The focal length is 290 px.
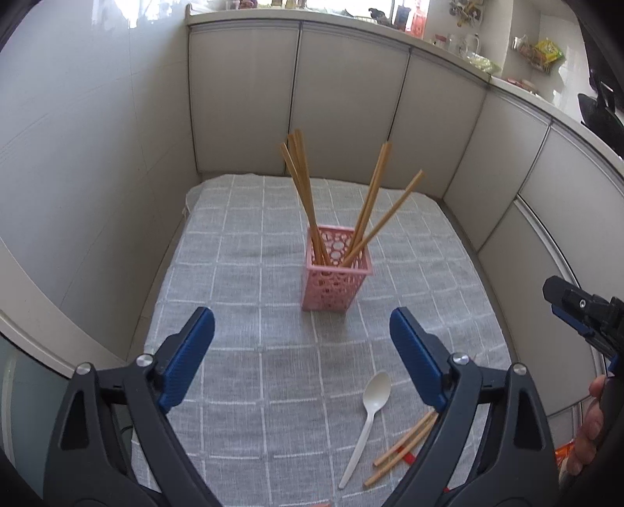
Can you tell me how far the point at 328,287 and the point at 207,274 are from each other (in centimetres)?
18.1

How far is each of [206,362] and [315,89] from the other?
0.83 m

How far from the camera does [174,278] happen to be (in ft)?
1.08

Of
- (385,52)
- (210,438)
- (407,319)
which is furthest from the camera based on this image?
(385,52)

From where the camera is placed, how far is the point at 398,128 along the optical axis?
0.79 m

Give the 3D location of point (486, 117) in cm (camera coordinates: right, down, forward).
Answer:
(76.2, -52.5, 65.6)

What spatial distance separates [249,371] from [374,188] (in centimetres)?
26.6

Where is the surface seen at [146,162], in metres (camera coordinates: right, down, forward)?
(-0.417, -0.228, 0.535)

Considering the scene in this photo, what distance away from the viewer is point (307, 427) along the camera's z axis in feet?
0.70

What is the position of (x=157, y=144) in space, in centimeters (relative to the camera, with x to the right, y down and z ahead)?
(-41.5, -29.8, 57.7)

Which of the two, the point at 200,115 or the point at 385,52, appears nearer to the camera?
the point at 385,52

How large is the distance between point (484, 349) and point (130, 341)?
0.78 metres

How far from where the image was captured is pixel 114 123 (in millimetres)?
362

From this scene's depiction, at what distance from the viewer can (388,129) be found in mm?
799

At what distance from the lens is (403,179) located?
3.163ft

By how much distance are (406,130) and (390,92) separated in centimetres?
16.8

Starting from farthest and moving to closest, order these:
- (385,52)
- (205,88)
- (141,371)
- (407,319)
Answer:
1. (205,88)
2. (385,52)
3. (407,319)
4. (141,371)

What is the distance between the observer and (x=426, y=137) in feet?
2.65

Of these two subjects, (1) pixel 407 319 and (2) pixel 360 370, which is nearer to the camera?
(1) pixel 407 319

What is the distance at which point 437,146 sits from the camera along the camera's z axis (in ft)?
2.73

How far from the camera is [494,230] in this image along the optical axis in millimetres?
690

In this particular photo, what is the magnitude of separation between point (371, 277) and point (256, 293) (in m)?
0.18

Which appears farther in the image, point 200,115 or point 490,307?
point 200,115
